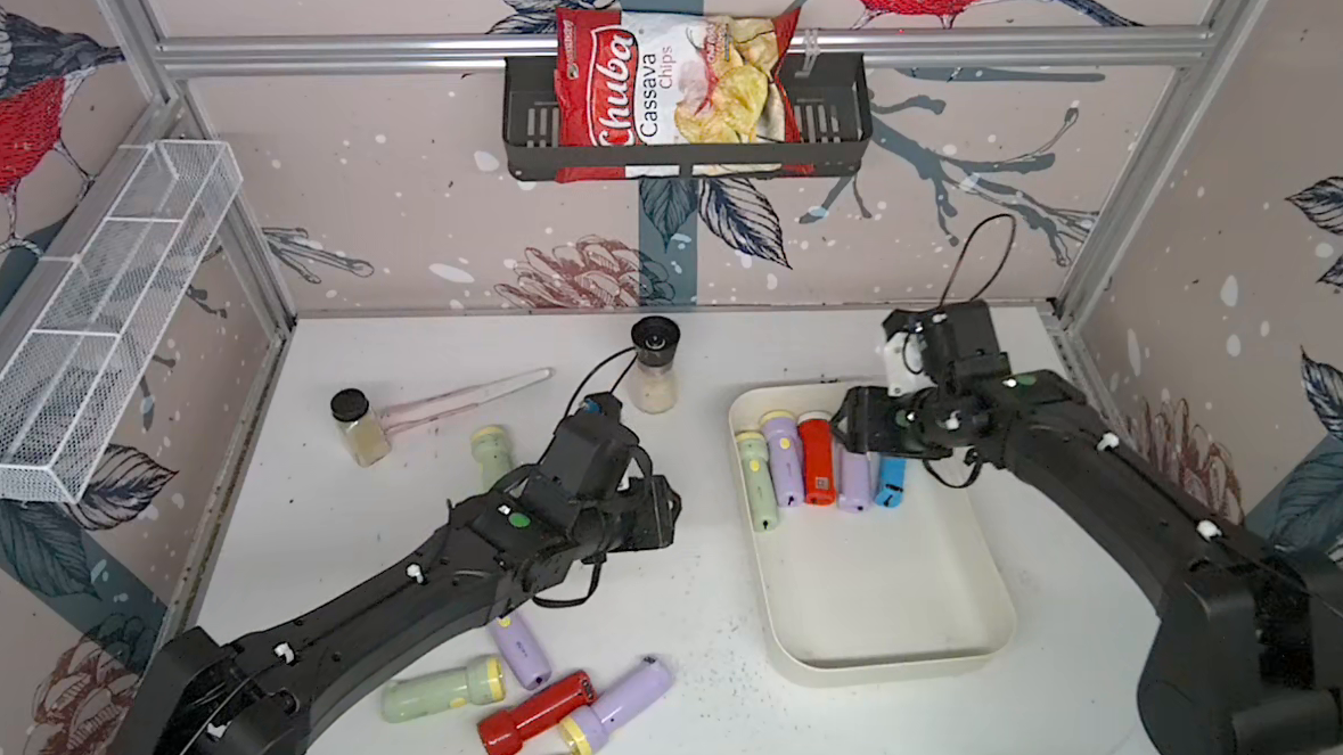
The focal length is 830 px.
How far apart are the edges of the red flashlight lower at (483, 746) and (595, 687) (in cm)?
12.3
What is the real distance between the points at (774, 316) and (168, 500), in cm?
86.6
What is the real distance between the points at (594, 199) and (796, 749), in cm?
73.1
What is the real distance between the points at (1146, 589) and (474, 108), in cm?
86.0
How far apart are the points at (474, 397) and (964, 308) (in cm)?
65.8
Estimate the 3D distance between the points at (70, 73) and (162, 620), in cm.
61.1
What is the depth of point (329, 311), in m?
1.268
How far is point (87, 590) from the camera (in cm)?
85.2
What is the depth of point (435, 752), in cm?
83.6
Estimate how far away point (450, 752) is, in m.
0.840
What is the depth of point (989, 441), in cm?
64.5
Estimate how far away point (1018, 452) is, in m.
0.631
